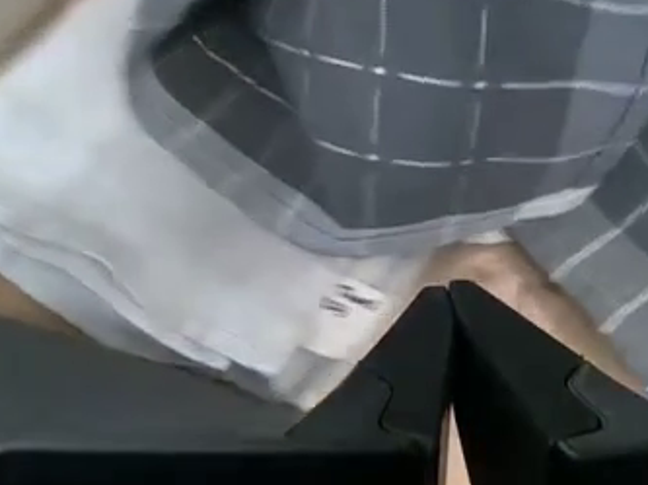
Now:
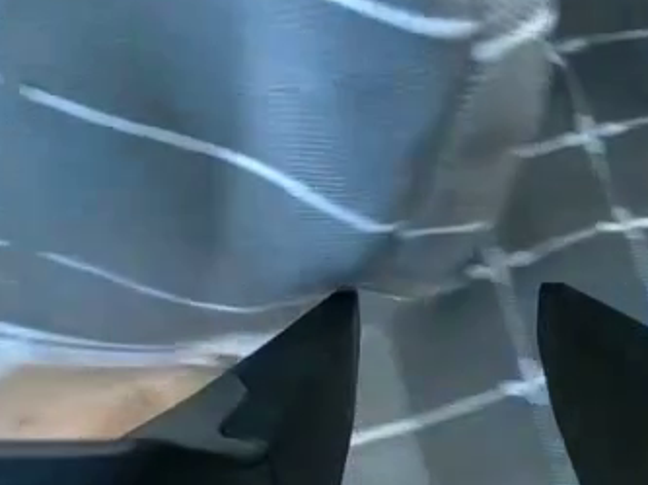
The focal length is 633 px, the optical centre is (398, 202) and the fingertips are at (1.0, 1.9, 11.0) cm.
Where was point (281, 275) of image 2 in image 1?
[589, 131]
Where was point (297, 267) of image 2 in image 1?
[595, 125]
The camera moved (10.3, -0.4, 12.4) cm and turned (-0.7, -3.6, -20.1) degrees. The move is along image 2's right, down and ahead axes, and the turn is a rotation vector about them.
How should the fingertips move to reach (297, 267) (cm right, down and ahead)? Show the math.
Match in image 1: (595, 125)
Lens distortion: small
With the camera's turn undone = (595, 125) rotated by (0.7, 3.6, 20.1) degrees = (655, 197)
Disparity in x = 655 − 297 = 358 px
Pixels from centre = 655 − 398 = 257 px
Depth = (focal length × move right − pixels from centre × move ahead) ÷ disparity = (633 × 10.3 − 257 × 12.4) ÷ 358 = (6519.9 − 3186.8) ÷ 358 = 3333.1 ÷ 358 = 9.3 cm
Right of the camera = (x − centre x) × depth ÷ focal length = (297 − 398) × 9.3 ÷ 633 = -1.5 cm
Down from the camera = (y − centre y) × depth ÷ focal length = (267 − 202) × 9.3 ÷ 633 = 1.0 cm
Offset = (right, down, depth) − fingertips = (-1.5, 1.0, 9.3) − (1.0, 1.9, 11.0) = (-2.5, -0.9, -1.7) cm
Would closing now pinch that exact spot? maybe
